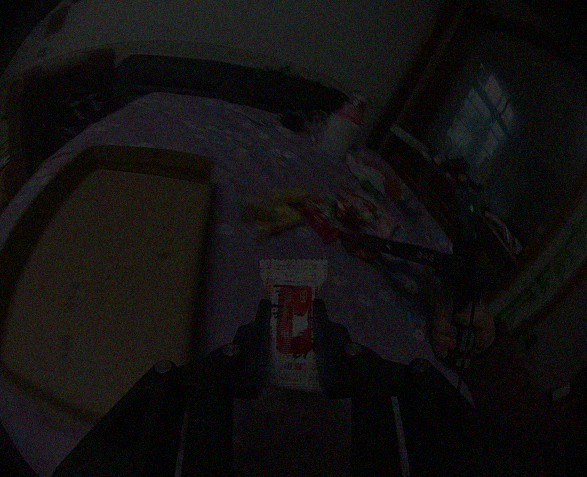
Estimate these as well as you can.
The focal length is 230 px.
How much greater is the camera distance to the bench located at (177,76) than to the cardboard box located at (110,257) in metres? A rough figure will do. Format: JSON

{"estimate_m": 0.86}

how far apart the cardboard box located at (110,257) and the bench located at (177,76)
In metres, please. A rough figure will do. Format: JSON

{"estimate_m": 1.52}

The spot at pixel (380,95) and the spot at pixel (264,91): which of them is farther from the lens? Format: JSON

{"estimate": "spot at pixel (380,95)"}

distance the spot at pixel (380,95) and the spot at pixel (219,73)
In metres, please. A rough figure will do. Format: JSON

{"estimate_m": 1.37}

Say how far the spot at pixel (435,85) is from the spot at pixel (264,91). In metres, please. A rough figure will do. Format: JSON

{"estimate_m": 1.24}

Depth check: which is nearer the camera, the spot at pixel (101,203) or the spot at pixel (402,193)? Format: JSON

{"estimate": "spot at pixel (101,203)"}

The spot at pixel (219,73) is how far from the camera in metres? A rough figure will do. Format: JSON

{"estimate_m": 1.10}

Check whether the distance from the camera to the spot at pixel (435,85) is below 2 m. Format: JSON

{"estimate": true}

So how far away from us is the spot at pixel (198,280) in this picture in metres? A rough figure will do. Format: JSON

{"estimate_m": 0.19}

